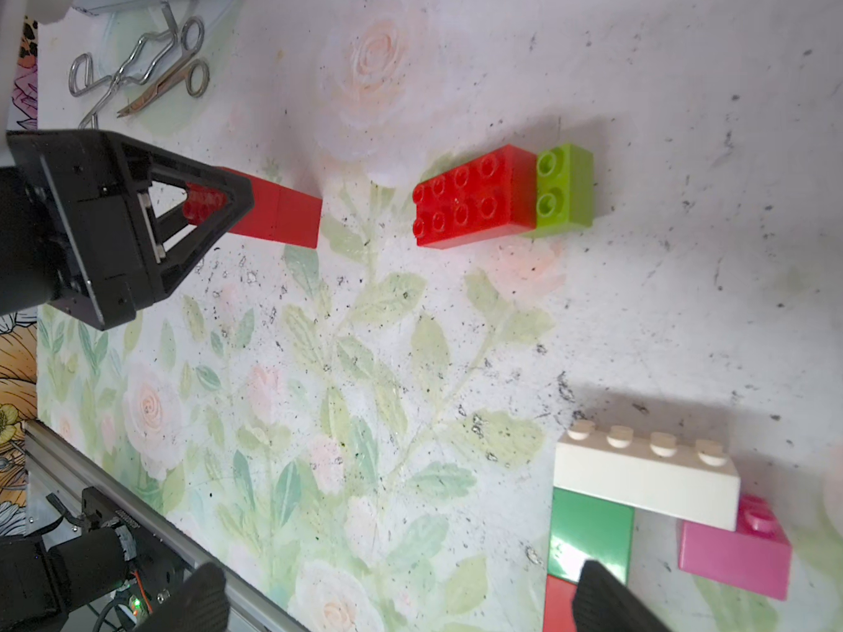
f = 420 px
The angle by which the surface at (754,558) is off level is 1 deg.
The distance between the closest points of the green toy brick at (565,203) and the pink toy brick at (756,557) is 11.6 centimeters.
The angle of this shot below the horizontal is 61 deg.
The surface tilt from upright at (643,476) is 89 deg.
